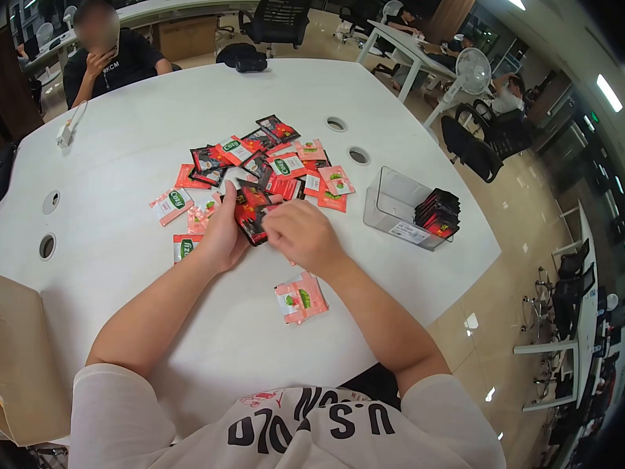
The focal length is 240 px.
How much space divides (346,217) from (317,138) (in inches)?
8.89

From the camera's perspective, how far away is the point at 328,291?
430 mm

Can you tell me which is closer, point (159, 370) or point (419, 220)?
point (159, 370)

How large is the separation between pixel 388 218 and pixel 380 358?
0.941ft

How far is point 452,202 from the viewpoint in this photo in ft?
1.536

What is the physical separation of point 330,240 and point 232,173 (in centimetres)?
26.6

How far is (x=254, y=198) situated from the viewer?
37.6 cm

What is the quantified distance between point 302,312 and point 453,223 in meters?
0.364

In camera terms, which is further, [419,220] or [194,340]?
[419,220]

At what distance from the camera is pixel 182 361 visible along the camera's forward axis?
0.964 ft

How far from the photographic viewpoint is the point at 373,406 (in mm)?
275

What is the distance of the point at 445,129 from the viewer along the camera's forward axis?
143.6 centimetres

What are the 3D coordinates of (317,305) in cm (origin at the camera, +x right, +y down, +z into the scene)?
(1.0, 11.9, 39.1)

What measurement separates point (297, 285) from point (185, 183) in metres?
0.293

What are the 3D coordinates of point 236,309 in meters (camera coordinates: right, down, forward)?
(-0.121, 0.122, 0.358)

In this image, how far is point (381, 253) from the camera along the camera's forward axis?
480 mm

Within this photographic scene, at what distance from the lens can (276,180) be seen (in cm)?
46.8

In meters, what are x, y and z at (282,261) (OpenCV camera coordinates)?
(-0.051, 0.046, 0.410)

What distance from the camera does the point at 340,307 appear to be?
1.340ft

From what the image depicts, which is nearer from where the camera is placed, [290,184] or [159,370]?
[159,370]

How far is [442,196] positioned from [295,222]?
1.160 ft
